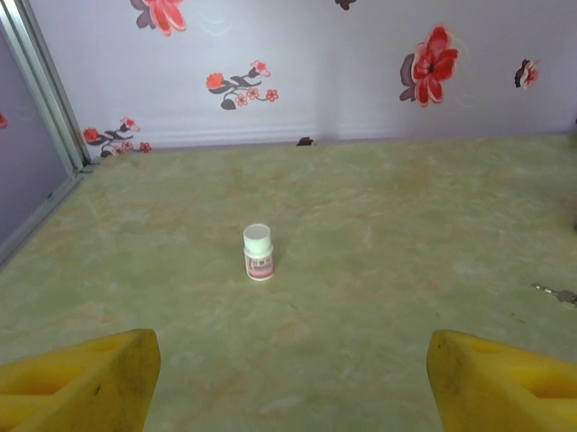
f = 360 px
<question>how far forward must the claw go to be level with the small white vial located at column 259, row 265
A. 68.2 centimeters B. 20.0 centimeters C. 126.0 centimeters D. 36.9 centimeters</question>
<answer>B. 20.0 centimeters</answer>
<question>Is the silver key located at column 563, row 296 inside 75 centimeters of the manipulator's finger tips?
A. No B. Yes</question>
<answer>B. Yes</answer>
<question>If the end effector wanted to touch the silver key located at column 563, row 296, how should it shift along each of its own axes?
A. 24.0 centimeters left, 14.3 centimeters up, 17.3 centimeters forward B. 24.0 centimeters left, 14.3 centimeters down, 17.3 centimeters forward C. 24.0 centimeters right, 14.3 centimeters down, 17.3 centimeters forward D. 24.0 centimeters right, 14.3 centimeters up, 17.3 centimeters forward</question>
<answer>C. 24.0 centimeters right, 14.3 centimeters down, 17.3 centimeters forward</answer>
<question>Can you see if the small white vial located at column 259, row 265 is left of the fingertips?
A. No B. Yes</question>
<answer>B. Yes</answer>
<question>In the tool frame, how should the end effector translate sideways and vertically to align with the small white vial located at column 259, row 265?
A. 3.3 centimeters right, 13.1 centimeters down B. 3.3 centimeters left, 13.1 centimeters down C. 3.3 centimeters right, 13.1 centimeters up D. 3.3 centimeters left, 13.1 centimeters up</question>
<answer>B. 3.3 centimeters left, 13.1 centimeters down</answer>
